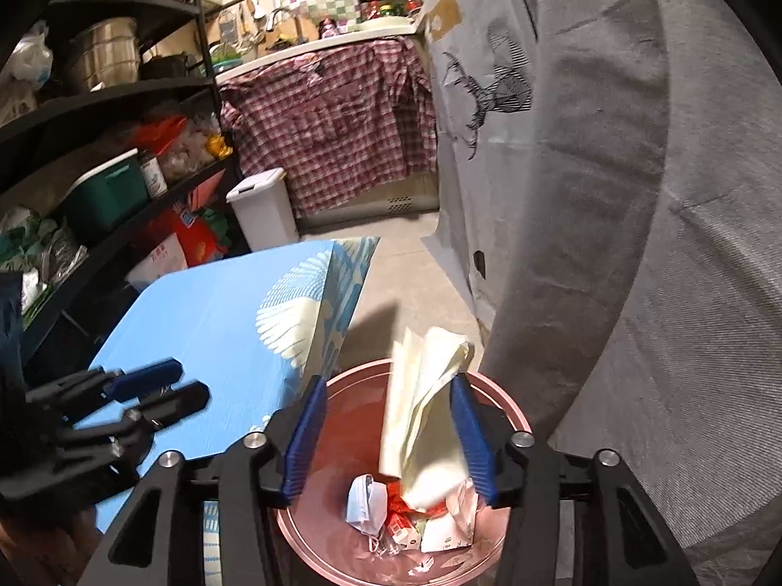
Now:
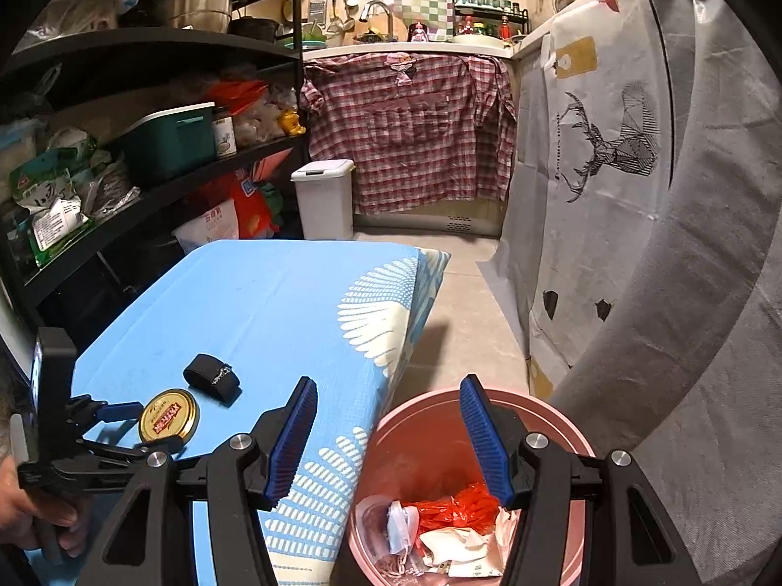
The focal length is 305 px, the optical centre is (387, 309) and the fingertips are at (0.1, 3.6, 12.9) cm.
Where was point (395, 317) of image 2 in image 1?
[303, 311]
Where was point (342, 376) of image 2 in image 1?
[256, 374]
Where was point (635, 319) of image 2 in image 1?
[530, 258]
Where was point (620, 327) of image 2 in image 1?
[517, 270]
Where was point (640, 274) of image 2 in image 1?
[525, 211]
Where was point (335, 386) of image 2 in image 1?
[249, 385]
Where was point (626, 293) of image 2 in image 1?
[518, 234]
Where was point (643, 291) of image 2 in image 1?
[531, 226]
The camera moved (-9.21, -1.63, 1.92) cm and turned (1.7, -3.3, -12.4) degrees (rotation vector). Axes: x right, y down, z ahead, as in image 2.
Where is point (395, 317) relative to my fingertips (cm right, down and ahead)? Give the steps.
Same point in image 1: (303, 311)
Lens distortion: small
Corrected for the turn = (303, 311) rotated by (-1.7, 3.3, 12.4) degrees = (322, 304)
Parallax in x = 322 - 395 = -73 px
Pixels from centre = 322 - 387 = -65 px
Depth = (focal length * move right - pixels from centre * move ahead) / parallax = (305 * (-9.21) - (-65) * 1.92) / (-73) = (-2809.05 - (-124.8)) / (-73) = -2684.25 / (-73) = 36.8 cm
Right of the camera = (x - centre x) * depth / focal length = (395 - 387) * 36.8 / 305 = 1.0 cm
Down from the camera = (y - centre y) * depth / focal length = (317 - 309) * 36.8 / 305 = 1.0 cm
From the fingertips = (right, down, depth) - fingertips = (1.0, 1.0, 36.8) - (0.1, 3.6, 12.9) = (0.9, -2.6, 23.9) cm
Between the fingers? no
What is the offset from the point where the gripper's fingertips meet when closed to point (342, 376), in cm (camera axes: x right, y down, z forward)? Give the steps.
Same point in image 1: (256, 374)
Lens distortion: too large to triangulate
Depth ~ 28.8 cm
Right of the camera ~ -4.4 cm
Down from the camera ~ 6.5 cm
From the fingertips = (right, down, depth) - fingertips = (-4.4, 6.5, 28.8) - (0.1, 3.6, 12.9) = (-4.5, 2.9, 15.9) cm
Between the fingers? no
